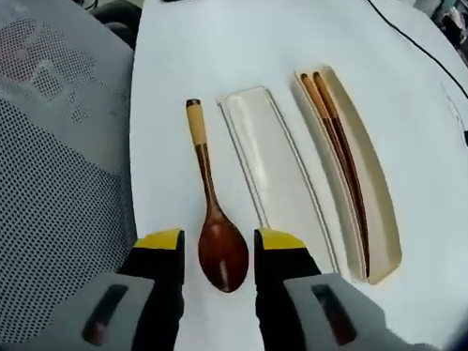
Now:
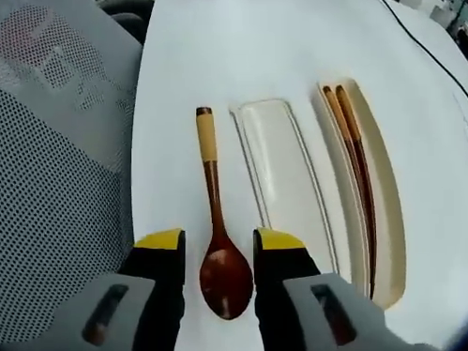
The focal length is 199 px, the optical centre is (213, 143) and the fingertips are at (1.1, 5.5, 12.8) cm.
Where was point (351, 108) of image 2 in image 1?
[328, 91]
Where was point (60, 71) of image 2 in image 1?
[53, 78]
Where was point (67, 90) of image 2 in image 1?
[61, 96]
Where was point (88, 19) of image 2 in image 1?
[83, 27]
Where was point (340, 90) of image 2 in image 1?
[317, 76]
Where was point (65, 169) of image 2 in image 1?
[64, 172]
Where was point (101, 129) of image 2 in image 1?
[98, 132]
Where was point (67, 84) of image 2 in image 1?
[60, 90]
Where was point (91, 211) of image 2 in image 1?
[91, 210]
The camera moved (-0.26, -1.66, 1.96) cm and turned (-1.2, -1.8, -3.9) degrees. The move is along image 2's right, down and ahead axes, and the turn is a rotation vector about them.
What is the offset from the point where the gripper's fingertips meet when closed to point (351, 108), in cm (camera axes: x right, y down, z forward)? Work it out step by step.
Same point in image 1: (328, 91)
Lens distortion: too large to triangulate
Estimated depth ≈ 16.6 cm
Right of the camera ≈ 14.1 cm
Down from the camera ≈ -3.6 cm
From the fingertips = (right, down, depth) − fingertips = (14.1, -3.6, 16.6) − (1.1, 5.5, 12.8) = (13.0, -9.1, 3.8) cm
Between the fingers? no
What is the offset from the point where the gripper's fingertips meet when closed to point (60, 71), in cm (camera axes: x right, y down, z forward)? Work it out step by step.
Same point in image 1: (53, 78)
Lens distortion: too large to triangulate
Estimated depth ≈ 13.7 cm
Right of the camera ≈ -14.5 cm
Down from the camera ≈ -6.8 cm
From the fingertips = (right, down, depth) − fingertips = (-14.5, -6.8, 13.7) − (1.1, 5.5, 12.8) = (-15.6, -12.3, 0.9) cm
Between the fingers? no
